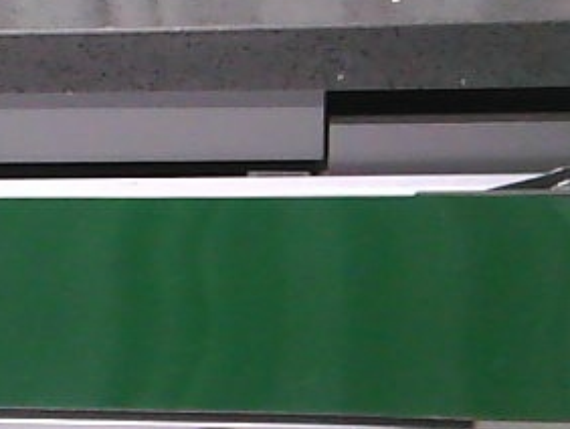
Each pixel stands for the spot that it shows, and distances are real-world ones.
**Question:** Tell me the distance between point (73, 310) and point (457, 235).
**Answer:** 15.3 centimetres

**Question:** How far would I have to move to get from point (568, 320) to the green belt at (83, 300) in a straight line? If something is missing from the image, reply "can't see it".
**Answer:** 16.7 centimetres

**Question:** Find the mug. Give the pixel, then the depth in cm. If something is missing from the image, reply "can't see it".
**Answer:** can't see it

